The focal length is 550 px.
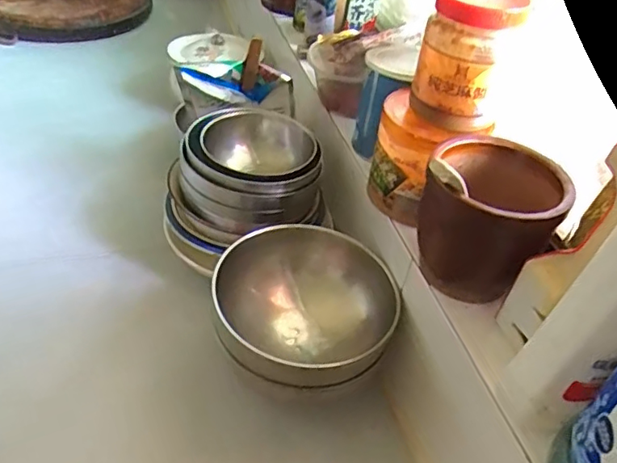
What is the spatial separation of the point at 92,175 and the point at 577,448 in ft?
2.199

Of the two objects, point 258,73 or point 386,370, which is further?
point 258,73

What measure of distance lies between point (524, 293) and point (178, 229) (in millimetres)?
374

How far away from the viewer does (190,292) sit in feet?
2.003

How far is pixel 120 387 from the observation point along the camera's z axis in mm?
543

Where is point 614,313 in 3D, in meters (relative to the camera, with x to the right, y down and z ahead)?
(0.166, 0.044, 0.300)

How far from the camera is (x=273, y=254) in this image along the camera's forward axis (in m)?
0.550

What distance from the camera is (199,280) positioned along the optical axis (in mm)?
614

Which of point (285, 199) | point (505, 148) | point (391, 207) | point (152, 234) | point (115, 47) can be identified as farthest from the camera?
point (115, 47)

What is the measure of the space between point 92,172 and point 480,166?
54.2 centimetres

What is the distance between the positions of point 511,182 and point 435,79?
107mm

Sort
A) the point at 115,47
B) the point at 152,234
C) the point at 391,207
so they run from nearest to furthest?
1. the point at 391,207
2. the point at 152,234
3. the point at 115,47

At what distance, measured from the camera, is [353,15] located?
2.301ft

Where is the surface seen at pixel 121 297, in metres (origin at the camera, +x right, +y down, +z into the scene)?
(-0.209, 0.074, 0.617)

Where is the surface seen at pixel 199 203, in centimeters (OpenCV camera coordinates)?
(-11.8, -3.1, 59.6)

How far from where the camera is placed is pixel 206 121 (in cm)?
62.2

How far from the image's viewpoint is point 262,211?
0.583 m

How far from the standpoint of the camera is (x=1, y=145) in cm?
78.7

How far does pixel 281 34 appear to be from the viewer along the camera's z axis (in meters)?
0.894

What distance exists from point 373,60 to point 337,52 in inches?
3.00

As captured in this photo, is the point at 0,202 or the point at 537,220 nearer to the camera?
the point at 537,220

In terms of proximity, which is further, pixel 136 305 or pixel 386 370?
pixel 136 305

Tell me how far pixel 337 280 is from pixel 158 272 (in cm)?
22.0
